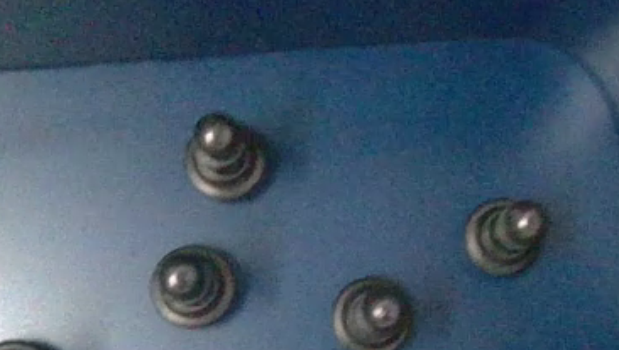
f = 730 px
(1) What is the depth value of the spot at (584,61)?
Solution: Approx. 154 mm
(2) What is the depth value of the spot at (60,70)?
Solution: Approx. 153 mm
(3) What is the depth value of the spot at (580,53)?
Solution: Approx. 153 mm
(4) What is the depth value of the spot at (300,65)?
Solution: Approx. 154 mm
